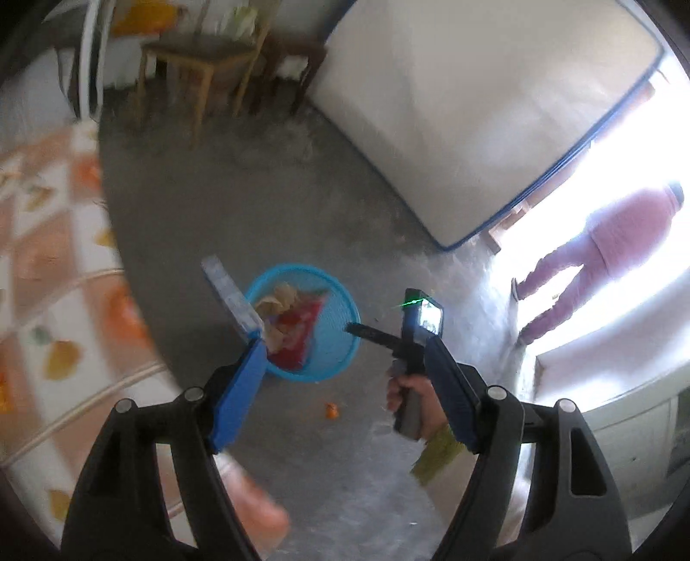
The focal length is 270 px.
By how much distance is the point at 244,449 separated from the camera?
1.692 ft

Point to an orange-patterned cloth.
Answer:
[52,267]

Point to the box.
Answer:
(230, 297)

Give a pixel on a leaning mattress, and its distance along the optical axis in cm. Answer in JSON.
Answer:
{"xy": [465, 108], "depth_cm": 91.2}

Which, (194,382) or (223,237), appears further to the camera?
(223,237)

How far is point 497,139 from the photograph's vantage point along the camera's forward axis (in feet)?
2.92

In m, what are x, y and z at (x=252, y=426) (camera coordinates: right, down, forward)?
(-0.232, 0.364, 0.555)

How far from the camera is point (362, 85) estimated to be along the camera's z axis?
1166mm

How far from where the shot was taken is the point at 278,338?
1.778 feet

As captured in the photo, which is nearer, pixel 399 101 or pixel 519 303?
pixel 399 101

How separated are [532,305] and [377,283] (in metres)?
1.49

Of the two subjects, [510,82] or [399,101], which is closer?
[510,82]

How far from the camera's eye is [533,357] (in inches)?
53.86

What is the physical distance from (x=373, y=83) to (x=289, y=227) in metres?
0.94

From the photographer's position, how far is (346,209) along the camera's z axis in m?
1.10

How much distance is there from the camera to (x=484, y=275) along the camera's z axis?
143.6cm

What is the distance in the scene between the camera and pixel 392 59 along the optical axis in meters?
1.00

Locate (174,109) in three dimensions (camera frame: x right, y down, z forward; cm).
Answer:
(-84.6, -83.0, 89.8)

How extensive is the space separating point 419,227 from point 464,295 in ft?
1.35

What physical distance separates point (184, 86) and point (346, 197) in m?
1.04
